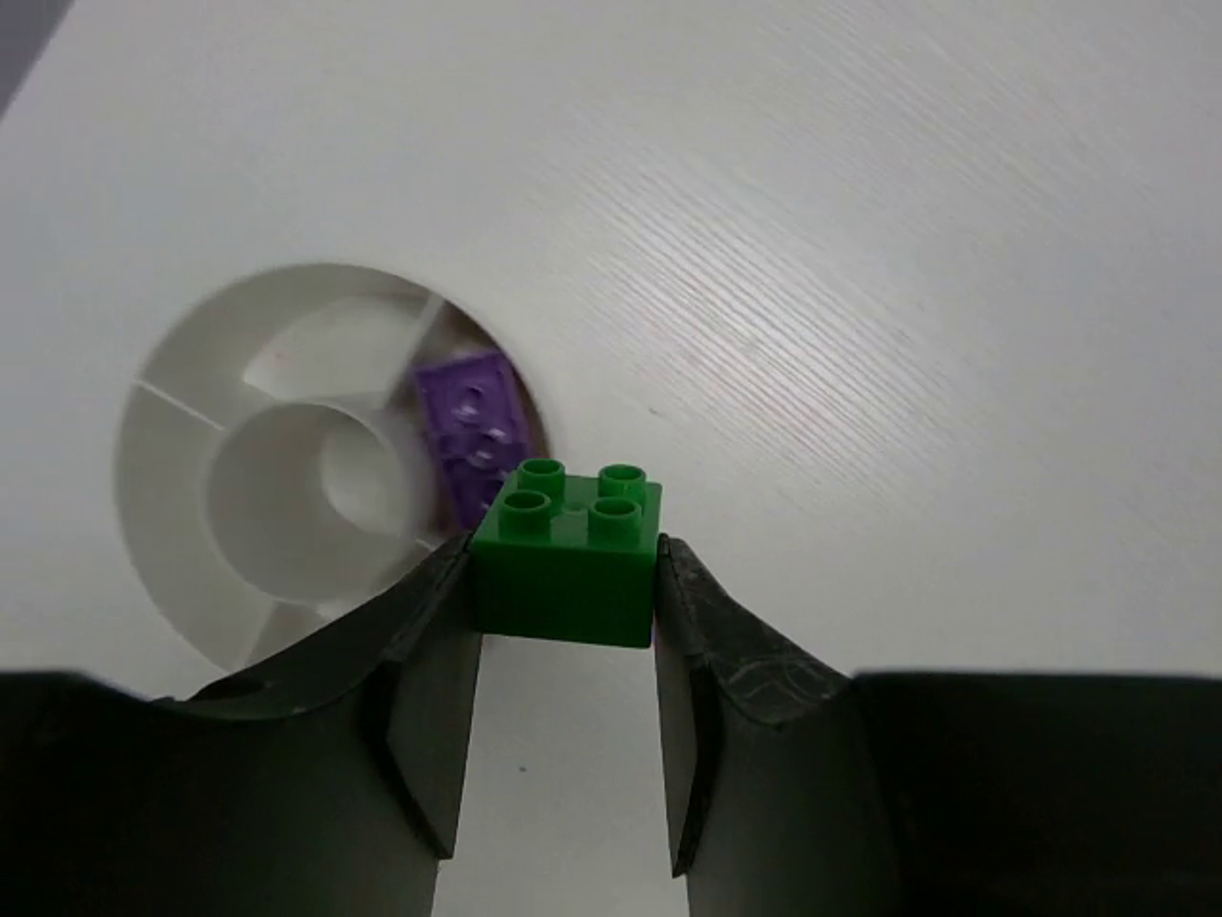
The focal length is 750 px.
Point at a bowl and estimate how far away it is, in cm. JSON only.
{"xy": [161, 447], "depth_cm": 25.8}
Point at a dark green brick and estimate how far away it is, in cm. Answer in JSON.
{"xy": [573, 547], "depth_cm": 13.0}
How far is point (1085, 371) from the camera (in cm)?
33.2
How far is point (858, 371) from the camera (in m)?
0.33
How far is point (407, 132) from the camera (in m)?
0.32
